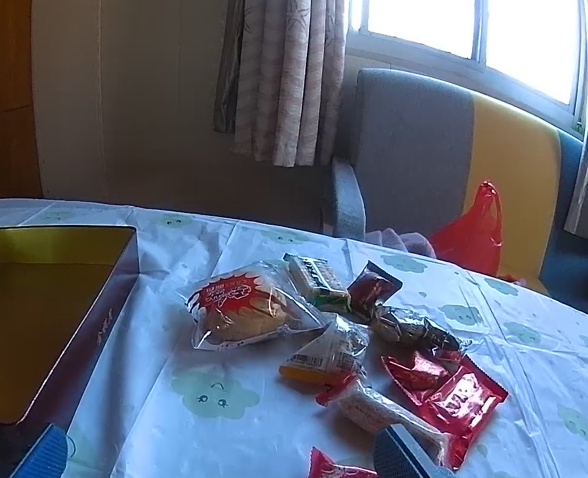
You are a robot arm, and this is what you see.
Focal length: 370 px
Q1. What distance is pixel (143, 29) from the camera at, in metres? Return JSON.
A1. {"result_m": 1.287}

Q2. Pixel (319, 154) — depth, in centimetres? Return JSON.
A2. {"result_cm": 127.6}

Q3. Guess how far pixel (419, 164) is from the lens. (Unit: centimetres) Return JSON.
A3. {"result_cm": 112.0}

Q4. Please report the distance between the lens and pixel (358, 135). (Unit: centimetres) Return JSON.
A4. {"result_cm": 114.7}

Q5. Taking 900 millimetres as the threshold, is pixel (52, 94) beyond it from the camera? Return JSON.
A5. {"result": true}

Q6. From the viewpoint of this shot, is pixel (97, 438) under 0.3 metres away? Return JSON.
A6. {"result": true}

